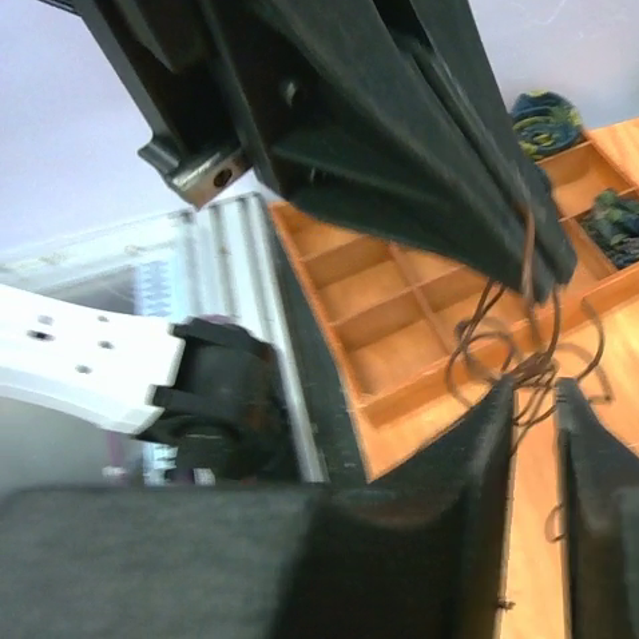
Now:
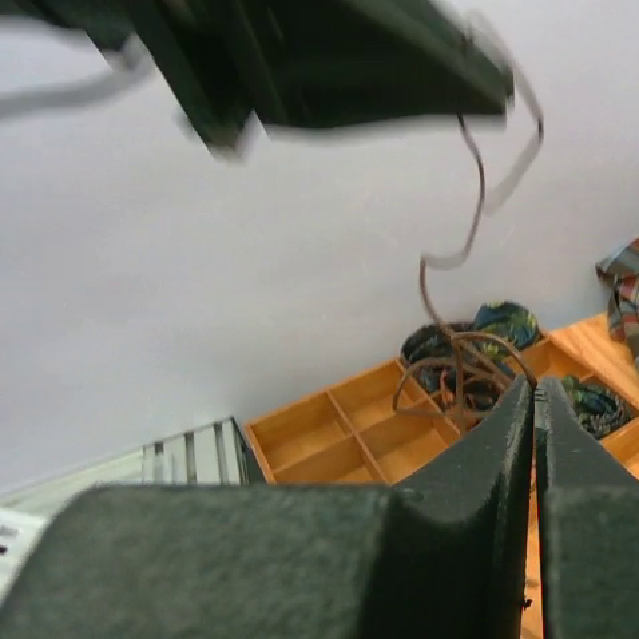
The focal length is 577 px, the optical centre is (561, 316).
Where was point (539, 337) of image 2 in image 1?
[580, 139]
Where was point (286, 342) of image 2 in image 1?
hidden
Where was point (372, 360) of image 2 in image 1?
hidden
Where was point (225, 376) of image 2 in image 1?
hidden
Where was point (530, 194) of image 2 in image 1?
out of view
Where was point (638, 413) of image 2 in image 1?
out of view
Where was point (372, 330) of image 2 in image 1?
hidden
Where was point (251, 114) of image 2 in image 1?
moved
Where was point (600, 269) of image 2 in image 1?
out of view
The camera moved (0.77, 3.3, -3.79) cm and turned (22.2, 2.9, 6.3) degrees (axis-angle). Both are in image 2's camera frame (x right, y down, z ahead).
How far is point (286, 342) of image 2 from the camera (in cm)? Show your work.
In image 1: hidden, so can't triangulate
Estimated depth ≈ 66.3 cm
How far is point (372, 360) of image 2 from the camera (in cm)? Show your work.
In image 1: hidden, so can't triangulate
Estimated depth ≈ 73.2 cm
